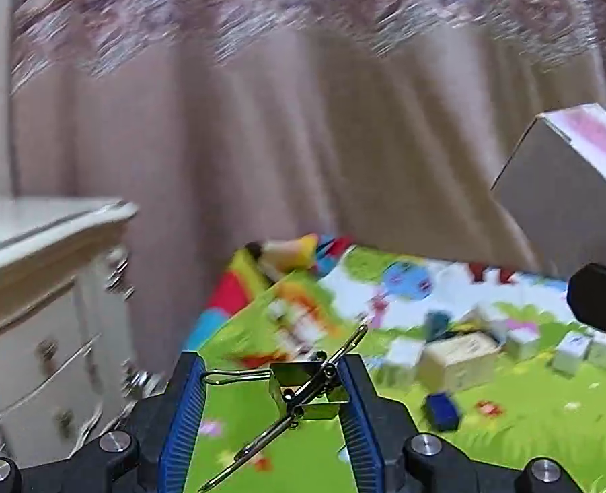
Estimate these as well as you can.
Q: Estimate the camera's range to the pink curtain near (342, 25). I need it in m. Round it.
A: 0.66m
